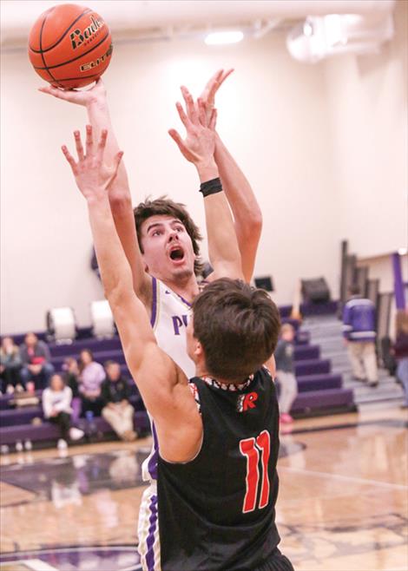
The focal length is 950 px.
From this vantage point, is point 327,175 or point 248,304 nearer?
point 248,304

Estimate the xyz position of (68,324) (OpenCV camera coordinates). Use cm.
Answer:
(-238, 68, 1669)

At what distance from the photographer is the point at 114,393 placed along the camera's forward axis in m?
13.9

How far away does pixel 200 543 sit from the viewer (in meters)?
2.40

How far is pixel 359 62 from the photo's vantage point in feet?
55.0

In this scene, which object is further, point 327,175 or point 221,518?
point 327,175

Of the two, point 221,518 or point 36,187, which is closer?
point 221,518

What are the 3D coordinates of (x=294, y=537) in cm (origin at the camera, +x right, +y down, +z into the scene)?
(60, 167, 631)

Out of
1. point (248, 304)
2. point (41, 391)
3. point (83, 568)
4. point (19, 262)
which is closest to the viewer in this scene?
point (248, 304)

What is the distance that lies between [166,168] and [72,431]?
6.41 meters

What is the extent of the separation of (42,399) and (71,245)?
4327mm

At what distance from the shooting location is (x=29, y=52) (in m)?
3.48

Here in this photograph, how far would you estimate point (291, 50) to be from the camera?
682 inches

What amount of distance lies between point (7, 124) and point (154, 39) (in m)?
3.34

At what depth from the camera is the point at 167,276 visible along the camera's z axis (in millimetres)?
3164

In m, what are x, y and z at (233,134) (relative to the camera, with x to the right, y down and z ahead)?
(0.57, -2.98, 18.77)

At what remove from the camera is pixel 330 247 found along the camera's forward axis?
760 inches

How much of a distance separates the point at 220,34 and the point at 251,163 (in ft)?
8.38

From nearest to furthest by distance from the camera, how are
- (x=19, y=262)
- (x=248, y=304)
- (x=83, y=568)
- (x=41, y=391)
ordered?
(x=248, y=304)
(x=83, y=568)
(x=41, y=391)
(x=19, y=262)

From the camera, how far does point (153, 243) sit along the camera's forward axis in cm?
317

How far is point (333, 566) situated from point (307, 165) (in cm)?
1437

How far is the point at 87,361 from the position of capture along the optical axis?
1436cm

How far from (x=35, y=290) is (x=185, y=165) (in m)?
3.70
